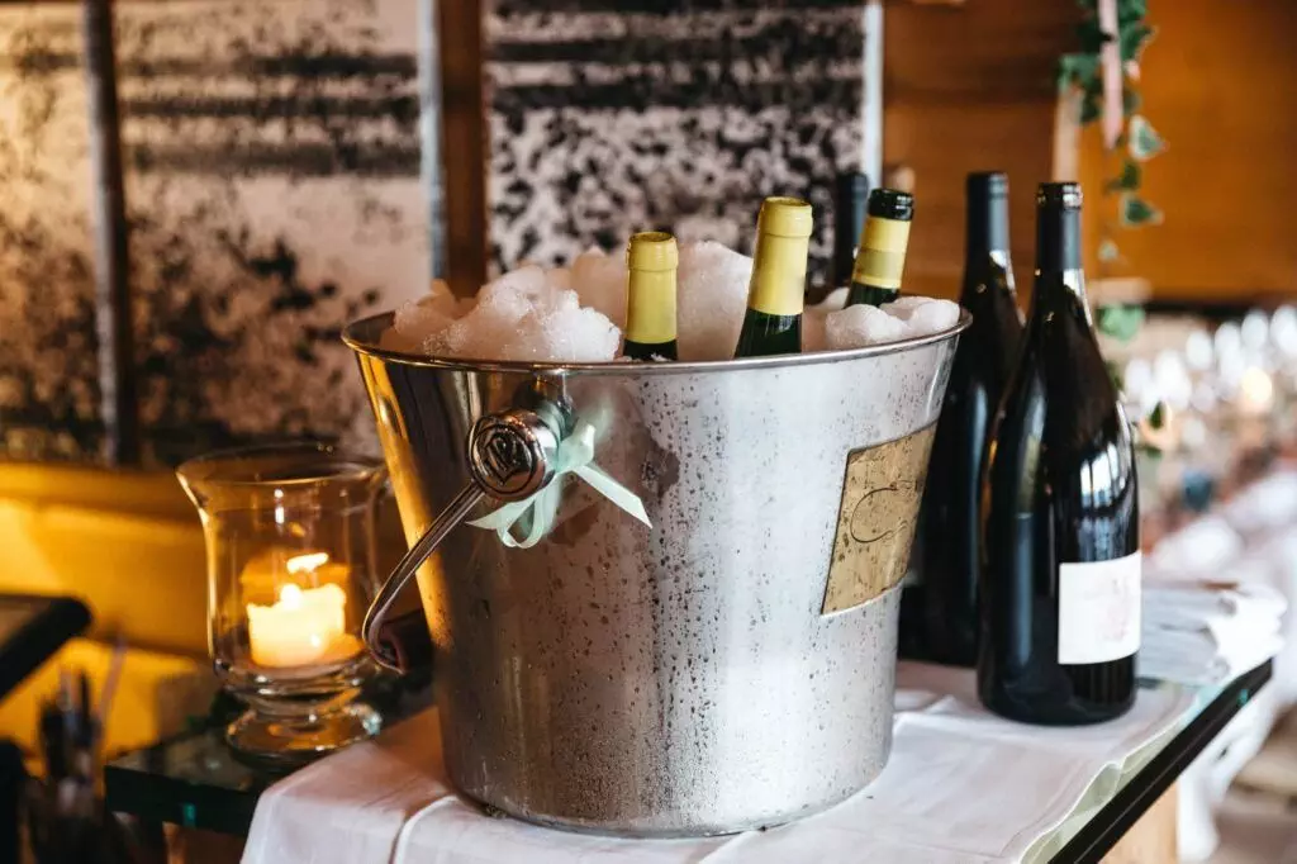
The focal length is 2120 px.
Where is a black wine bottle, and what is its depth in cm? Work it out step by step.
Position in the image: (1060, 509)
Edges: (1060, 183), (1060, 724)
Apparent span = 724 - 183 = 541 px
Physical span ≈ 30.5 cm
Depth = focal length × physical span / apparent span = 2120 × 30.5 / 541 = 119.5 cm
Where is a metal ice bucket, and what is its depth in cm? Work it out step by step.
Position in the image: (666, 603)
Edges: (392, 578), (901, 578)
Apparent span = 901 - 392 = 509 px
Physical span ≈ 25.1 cm
Depth = focal length × physical span / apparent span = 2120 × 25.1 / 509 = 104.5 cm
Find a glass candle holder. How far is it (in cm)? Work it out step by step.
Position in the image: (288, 592)
Edges: (278, 446), (302, 760)
Apparent span = √((302 - 278)² + (760 - 446)²) = 315 px
Physical span ≈ 18.4 cm
Depth = focal length × physical span / apparent span = 2120 × 18.4 / 315 = 123.8 cm
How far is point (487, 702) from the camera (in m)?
1.088
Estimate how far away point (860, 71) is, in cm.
145.9
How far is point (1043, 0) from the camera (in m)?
1.439
